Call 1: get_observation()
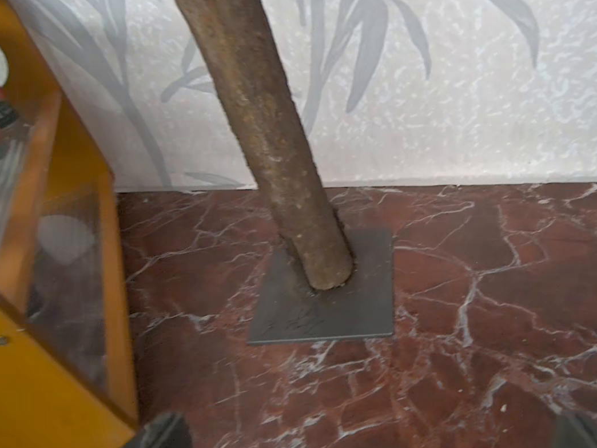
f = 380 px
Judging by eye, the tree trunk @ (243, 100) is 0.290 m from the camera.
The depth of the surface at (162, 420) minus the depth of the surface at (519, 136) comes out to -0.364 m.
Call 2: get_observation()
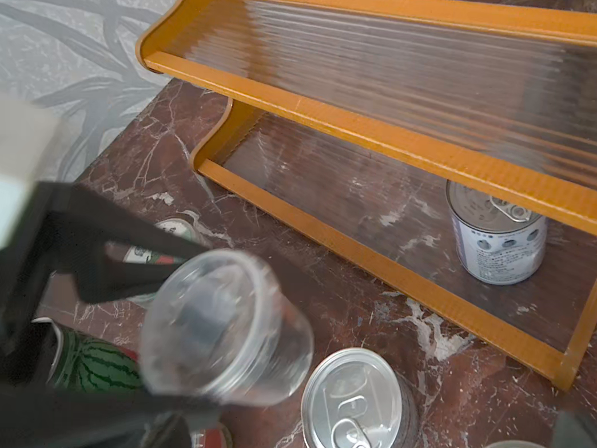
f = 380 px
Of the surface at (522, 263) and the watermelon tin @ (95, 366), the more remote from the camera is the watermelon tin @ (95, 366).
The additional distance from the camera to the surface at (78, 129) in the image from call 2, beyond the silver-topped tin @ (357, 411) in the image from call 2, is 0.484 m.
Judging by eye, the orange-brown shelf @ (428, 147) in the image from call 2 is 0.230 m from the camera.
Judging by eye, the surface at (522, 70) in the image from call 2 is 0.230 m from the camera.
